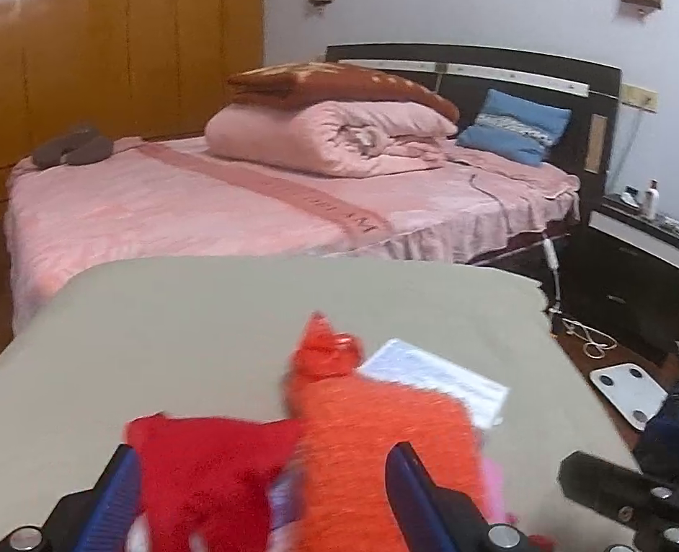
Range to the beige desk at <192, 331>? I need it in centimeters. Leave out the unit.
38.8
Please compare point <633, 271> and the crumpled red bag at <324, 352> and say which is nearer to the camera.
crumpled red bag at <324, 352>
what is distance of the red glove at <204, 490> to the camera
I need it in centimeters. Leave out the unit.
15.2
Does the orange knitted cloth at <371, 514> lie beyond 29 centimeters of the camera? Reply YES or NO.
NO
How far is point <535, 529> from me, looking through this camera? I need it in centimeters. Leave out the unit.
22.3
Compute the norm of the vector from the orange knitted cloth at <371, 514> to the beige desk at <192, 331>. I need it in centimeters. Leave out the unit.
27.7
